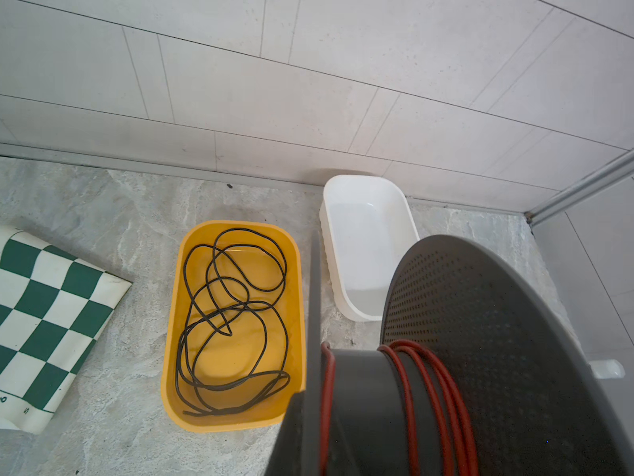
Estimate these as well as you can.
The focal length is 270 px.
<question>Estimate the distance from the camera to the point at x=85, y=52. In meters, please. Answer in JSON.</question>
<answer>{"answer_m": 0.330}</answer>
<question>Looking at this photo, what's the depth of the point at x=559, y=120? In meters, please. Answer in JSON.</question>
<answer>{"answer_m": 0.491}</answer>
<question>From where this photo was taken, how far away is the point at x=586, y=263? In meters, please. Answer in JSON.</question>
<answer>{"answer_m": 0.626}</answer>
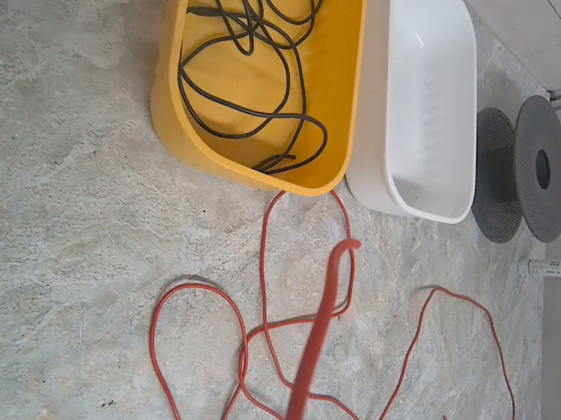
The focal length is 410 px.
<question>Estimate the distance from the camera to the point at x=532, y=419. In meters, please. Answer in JSON.</question>
<answer>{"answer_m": 0.689}</answer>
<question>Looking at this photo, what's the depth of the point at x=463, y=346? In meters, please. Answer in JSON.</question>
<answer>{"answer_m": 0.560}</answer>
<question>From where this photo was taken, how far away is the point at x=450, y=233? In meters, please. Answer in JSON.</question>
<answer>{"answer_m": 0.559}</answer>
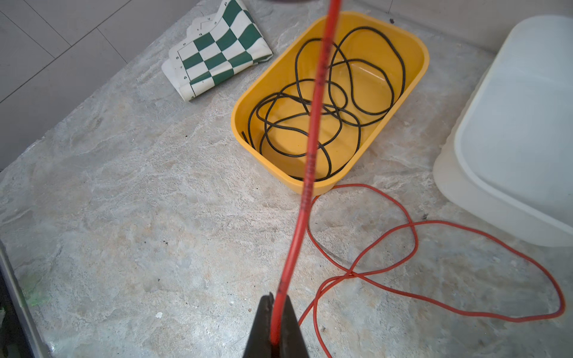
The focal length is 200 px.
<question>Estimate the distance from the camera to the point at x=201, y=217. In meters, please. Answer in JSON.</question>
<answer>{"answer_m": 0.287}</answer>
<question>Looking at this photo, what's the depth of the point at x=288, y=114? In meters, please. Answer in JSON.</question>
<answer>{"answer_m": 0.314}</answer>
<question>From where this photo was taken, how far away is the point at x=230, y=216? In meters, please. Answer in JSON.</question>
<answer>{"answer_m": 0.282}</answer>
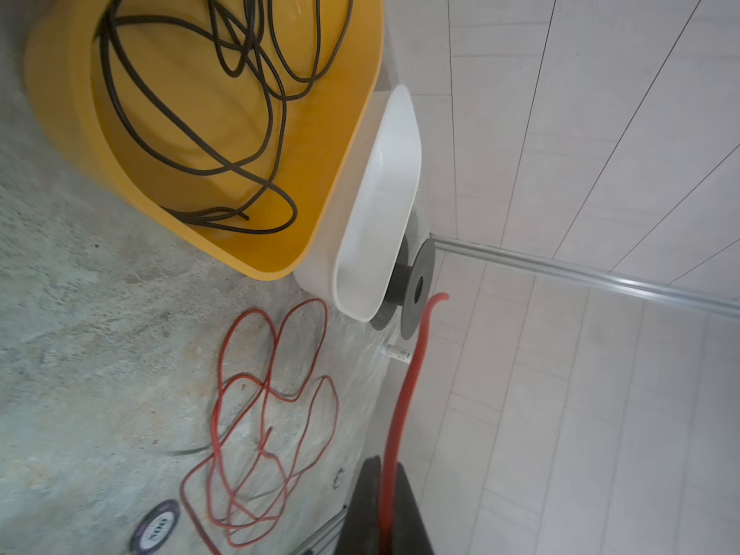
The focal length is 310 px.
<question>Estimate the distance from the camera to the point at x=456, y=244. In meters, please. Answer in JSON.</question>
<answer>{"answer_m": 0.920}</answer>
<question>Looking at this photo, what's the depth of the point at x=493, y=497? In meters, please. Answer in JSON.</question>
<answer>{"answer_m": 0.717}</answer>
<question>From where this photo was taken, how far away is the point at x=411, y=417? In meters, please. Answer in JSON.</question>
<answer>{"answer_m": 0.818}</answer>
